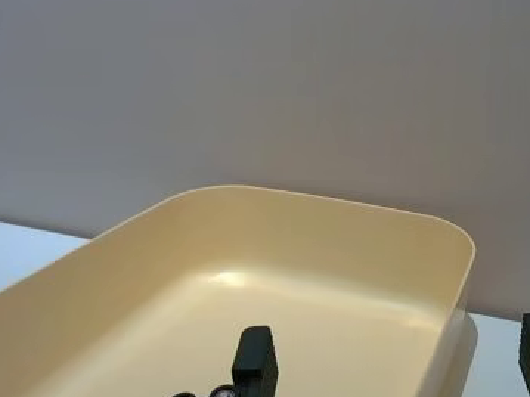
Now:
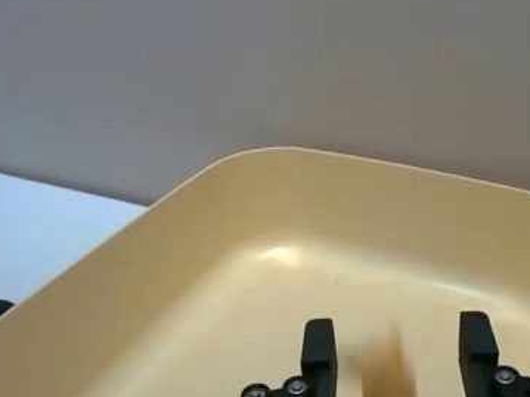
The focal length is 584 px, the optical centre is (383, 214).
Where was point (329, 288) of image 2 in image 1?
[269, 304]
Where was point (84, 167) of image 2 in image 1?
[60, 210]
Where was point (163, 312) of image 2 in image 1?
[122, 318]
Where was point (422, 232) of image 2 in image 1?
[347, 254]
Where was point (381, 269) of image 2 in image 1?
[314, 288]
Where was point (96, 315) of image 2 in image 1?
[66, 310]
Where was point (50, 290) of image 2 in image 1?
[30, 282]
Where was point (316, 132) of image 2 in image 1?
[261, 172]
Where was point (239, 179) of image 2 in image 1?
[195, 211]
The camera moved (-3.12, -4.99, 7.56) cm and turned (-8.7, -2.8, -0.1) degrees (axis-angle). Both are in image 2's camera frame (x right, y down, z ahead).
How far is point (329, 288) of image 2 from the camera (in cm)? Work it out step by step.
In image 1: (269, 304)
Lens distortion: small
Corrected for the turn = (269, 304) rotated by (8.7, 2.8, 0.1) degrees = (299, 214)
Parallax in y = 214 - 288 = -74 px
Pixels from centre = 214 - 214 = 0 px
Depth = (focal length * move down - pixels from centre * move ahead) / parallax = (584 * (-4.99) - 0 * 7.56) / (-74) = (-2914.16 - 0) / (-74) = -2914.16 / (-74) = 39.4 cm
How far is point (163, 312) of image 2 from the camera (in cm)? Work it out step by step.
In image 1: (122, 318)
Lens distortion: small
Corrected for the turn = (122, 318) rotated by (8.7, 2.8, 0.1) degrees = (159, 227)
Parallax in y = 227 - 312 = -85 px
Pixels from centre = 227 - 214 = 13 px
Depth = (focal length * move down - pixels from centre * move ahead) / parallax = (584 * (-4.99) - 13 * 7.56) / (-85) = (-2914.16 - 98.28) / (-85) = -3012.44 / (-85) = 35.4 cm
